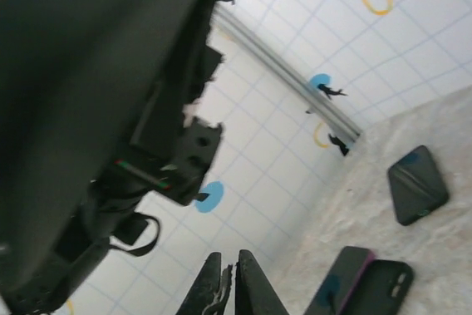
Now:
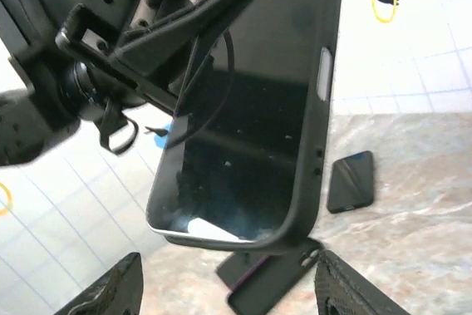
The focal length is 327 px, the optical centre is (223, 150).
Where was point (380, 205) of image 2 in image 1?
[459, 199]
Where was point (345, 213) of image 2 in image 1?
[421, 220]
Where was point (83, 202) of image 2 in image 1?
[142, 291]
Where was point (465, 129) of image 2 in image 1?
out of view
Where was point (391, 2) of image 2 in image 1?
out of view
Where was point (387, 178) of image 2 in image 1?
[455, 166]
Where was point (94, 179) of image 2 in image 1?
[147, 264]
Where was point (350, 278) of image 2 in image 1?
on the gripper
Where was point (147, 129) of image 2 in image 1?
hidden
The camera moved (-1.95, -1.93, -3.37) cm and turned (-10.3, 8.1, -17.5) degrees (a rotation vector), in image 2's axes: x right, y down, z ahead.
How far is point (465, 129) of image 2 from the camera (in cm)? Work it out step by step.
In image 1: out of view, so can't triangulate
Depth by eye ≈ 51.2 cm
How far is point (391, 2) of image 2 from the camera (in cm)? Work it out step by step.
In image 1: out of view, so can't triangulate
Depth by eye ≈ 56.2 cm
